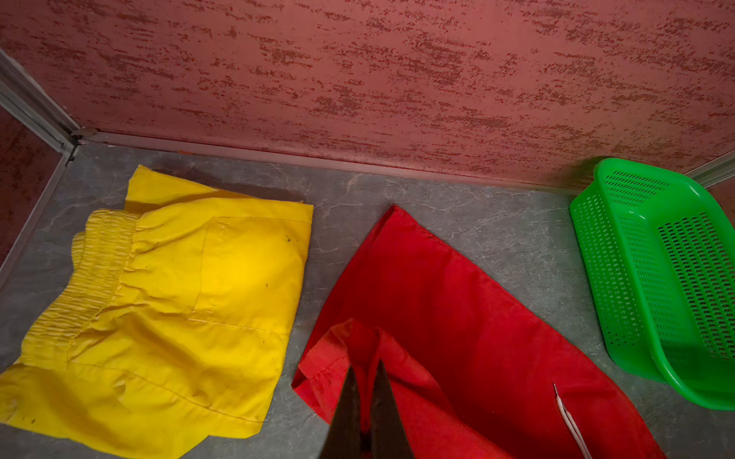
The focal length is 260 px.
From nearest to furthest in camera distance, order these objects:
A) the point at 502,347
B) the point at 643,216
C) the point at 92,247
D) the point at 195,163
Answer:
the point at 92,247
the point at 502,347
the point at 195,163
the point at 643,216

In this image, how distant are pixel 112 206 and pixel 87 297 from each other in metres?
0.14

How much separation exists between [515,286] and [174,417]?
50.4cm

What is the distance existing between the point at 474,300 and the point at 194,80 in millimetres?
513

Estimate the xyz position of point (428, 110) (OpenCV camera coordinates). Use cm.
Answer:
(9.8, -17.0, 40.1)

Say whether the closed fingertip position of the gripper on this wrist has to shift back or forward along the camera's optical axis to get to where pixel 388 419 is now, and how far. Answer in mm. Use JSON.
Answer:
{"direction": "back", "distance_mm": 27}

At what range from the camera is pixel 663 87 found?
1.206ft

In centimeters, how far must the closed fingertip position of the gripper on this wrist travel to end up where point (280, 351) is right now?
26.8

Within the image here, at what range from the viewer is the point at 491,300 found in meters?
0.42

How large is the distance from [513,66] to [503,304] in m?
0.33

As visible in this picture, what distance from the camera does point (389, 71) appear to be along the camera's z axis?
345 millimetres

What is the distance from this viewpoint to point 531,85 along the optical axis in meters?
0.36

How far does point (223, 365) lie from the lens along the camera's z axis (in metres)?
0.31

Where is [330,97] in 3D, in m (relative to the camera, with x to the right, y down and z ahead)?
(-0.050, -0.180, 0.381)

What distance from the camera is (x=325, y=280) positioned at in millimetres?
392

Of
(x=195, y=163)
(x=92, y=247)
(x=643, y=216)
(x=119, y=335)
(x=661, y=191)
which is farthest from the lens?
(x=643, y=216)

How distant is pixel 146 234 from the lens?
0.32 metres

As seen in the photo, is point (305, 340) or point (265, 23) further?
point (305, 340)

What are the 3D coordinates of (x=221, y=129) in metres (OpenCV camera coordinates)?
(-0.243, -0.156, 0.435)

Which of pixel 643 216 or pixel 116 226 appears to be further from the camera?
pixel 643 216

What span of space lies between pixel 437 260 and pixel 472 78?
255 mm

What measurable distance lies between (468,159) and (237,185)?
0.42 metres

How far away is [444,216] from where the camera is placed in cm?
48.0

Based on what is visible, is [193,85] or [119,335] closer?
[119,335]

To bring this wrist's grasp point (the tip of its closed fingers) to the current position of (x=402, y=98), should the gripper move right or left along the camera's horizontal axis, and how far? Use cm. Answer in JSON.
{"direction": "right", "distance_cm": 5.6}

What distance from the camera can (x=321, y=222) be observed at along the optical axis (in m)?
0.43

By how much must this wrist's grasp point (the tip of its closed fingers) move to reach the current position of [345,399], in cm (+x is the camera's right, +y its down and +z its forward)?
(-0.5, -0.5, -2.0)
